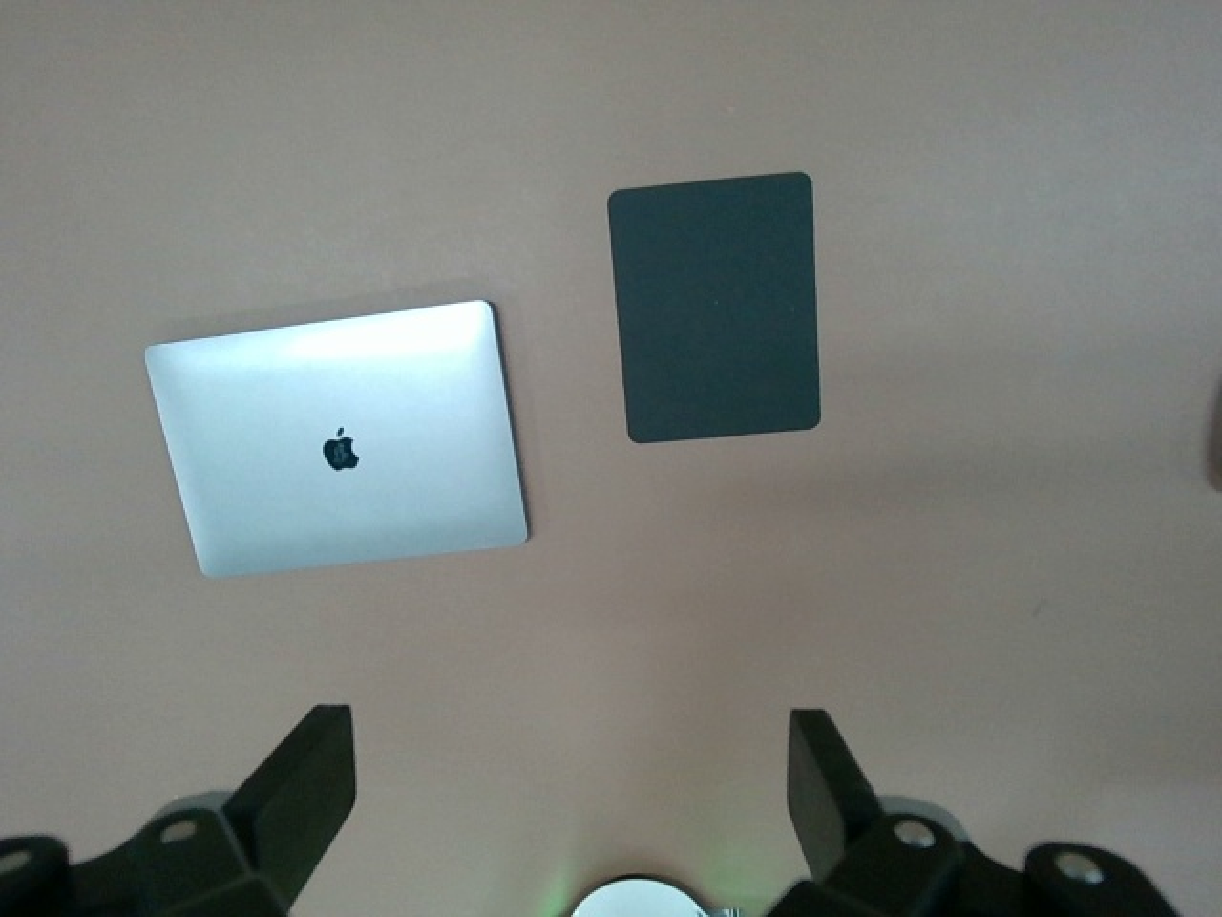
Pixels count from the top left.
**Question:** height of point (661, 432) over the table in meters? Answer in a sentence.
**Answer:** Its height is 0.000 meters.

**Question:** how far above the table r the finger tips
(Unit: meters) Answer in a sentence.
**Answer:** The tips are 0.483 meters up.

